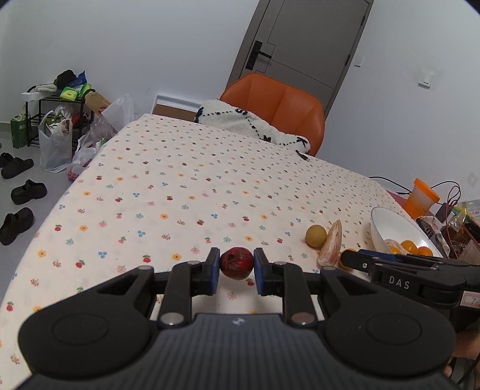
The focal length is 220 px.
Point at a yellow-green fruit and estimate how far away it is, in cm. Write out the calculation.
Location: (315, 236)
Endpoints: (312, 247), (319, 225)
Size in the image = sqrt((319 - 312)**2 + (247 - 225)**2) = 23 px
Real size ~ 2.7 cm
Depth = focal length * real size / size in the image = 220 * 2.7 / 23 = 25.8 cm
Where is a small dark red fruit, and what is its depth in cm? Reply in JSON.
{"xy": [237, 260], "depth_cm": 13.8}
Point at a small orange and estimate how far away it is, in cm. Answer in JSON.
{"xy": [407, 244], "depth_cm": 26.9}
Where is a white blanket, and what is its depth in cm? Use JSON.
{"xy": [217, 114], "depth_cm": 80.5}
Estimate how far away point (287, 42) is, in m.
1.32
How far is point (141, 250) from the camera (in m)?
0.17
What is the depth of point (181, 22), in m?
1.15
